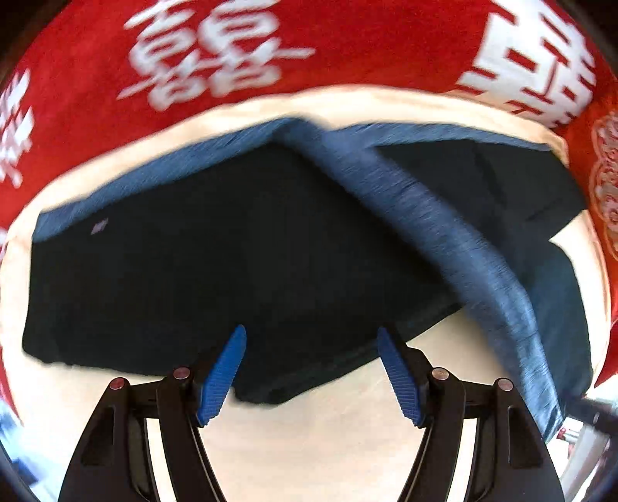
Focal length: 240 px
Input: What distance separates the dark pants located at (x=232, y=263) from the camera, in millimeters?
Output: 161 mm
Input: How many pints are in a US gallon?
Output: 8 pints
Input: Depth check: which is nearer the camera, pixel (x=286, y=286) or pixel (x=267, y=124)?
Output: pixel (x=286, y=286)
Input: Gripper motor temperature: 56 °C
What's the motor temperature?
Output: 56 °C
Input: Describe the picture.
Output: A pair of black pants with a blue-grey waistband lies on a cream surface with patterned red fabric behind it, and a two-fingered gripper reaches in from below.
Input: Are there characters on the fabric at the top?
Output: Yes, there are large characters on it.
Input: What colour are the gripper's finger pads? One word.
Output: Blue
